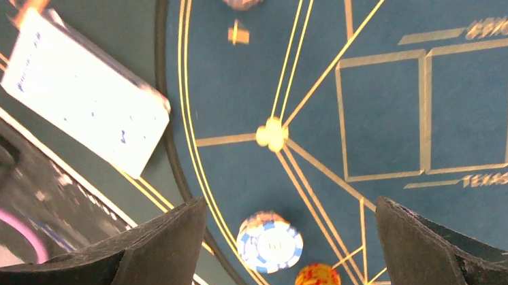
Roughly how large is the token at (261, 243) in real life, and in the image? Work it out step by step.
Actual size ≈ 5.1 cm
Edges: (238, 251), (299, 232)
Size in pixels = √((299 − 238)² + (251 − 232)²) = 64 px
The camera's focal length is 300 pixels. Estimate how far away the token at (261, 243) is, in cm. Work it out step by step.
Depth = focal length × actual size ÷ size in pixels = 300 × 5.1 ÷ 64 = 23.9 cm
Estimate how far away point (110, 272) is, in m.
0.07
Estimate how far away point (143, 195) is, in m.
0.26
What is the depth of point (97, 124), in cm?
22.4
